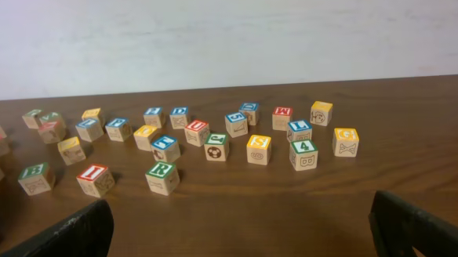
Q1. If the arm is centered on the cube at [259, 142] and needs to be centered on the block at [96, 181], does it move left or right in the camera view?
A1. Left

Q2. If a tool must reach the block at [96, 181] from the side facing the cube at [259, 142], is that left or right, from the camera's view?
A2. Right

Q3. Measuring distance in pixels from the image's bottom edge, which of the cube at [259, 142] or the block at [96, 181] is farther?
A3. The cube

